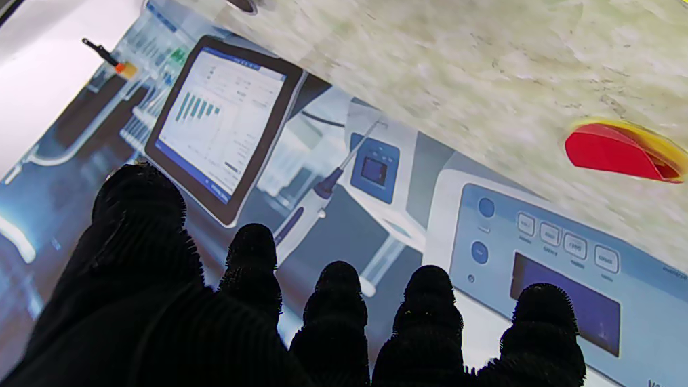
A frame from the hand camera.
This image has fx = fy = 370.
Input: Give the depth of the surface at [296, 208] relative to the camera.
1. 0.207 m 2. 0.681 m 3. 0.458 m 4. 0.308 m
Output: 2
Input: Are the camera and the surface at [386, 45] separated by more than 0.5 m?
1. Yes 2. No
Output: 2
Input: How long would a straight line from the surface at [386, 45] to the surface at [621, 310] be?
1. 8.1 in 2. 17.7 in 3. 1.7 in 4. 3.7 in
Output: 2
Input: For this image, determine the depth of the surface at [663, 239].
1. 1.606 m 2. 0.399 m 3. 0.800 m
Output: 2
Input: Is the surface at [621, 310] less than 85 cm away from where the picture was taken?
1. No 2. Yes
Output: 2
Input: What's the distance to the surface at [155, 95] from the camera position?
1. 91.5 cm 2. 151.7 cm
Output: 1
